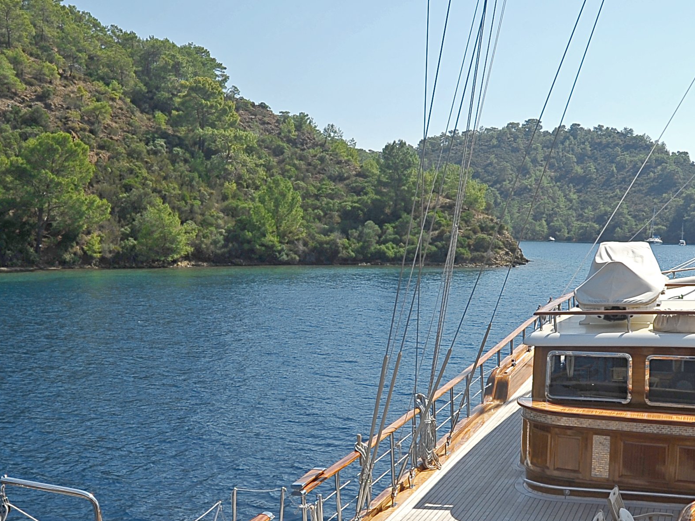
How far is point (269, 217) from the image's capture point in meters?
66.7

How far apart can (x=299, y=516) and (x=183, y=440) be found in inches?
205

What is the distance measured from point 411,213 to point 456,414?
6123cm

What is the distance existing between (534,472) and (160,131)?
247ft

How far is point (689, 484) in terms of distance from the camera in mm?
8474

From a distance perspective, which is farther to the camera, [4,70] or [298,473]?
[4,70]

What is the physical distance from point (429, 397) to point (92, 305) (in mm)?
32729

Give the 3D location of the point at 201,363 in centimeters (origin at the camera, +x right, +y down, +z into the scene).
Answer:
(-438, 314, 2554)

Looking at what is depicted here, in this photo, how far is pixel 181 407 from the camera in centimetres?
1977

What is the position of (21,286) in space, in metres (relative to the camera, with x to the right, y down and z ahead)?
(-17.26, 1.52, 45.47)

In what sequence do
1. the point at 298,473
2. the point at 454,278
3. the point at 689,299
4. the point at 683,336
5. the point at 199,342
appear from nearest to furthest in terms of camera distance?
the point at 683,336, the point at 689,299, the point at 298,473, the point at 199,342, the point at 454,278

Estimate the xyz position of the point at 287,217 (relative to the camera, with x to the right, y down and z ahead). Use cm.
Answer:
(-476, -313, 6858)

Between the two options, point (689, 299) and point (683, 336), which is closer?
point (683, 336)

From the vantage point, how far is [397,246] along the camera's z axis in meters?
72.8

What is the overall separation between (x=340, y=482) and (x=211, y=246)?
56136 mm

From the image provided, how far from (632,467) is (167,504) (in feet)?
24.8

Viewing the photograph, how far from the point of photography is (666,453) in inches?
335

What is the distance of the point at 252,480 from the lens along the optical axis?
14.6 meters

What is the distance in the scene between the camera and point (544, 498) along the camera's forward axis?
29.1ft

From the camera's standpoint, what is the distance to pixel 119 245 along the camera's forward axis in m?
60.2

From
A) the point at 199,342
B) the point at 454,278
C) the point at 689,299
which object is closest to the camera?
the point at 689,299

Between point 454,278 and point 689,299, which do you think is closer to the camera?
point 689,299

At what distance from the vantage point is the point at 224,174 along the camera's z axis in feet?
246
